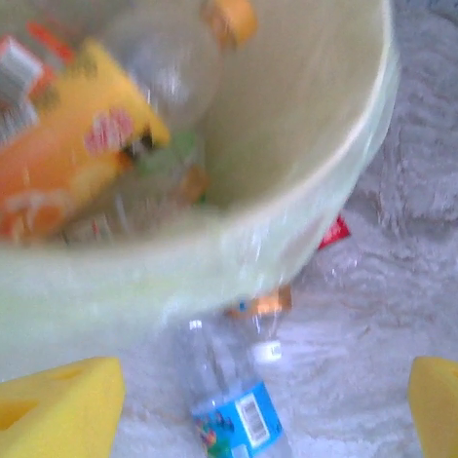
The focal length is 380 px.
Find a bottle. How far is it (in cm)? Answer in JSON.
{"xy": [239, 426], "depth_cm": 30.8}
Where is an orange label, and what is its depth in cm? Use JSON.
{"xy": [35, 165], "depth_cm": 18.1}
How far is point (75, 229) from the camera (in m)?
0.208
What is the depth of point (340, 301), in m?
0.455
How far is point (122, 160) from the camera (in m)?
0.201
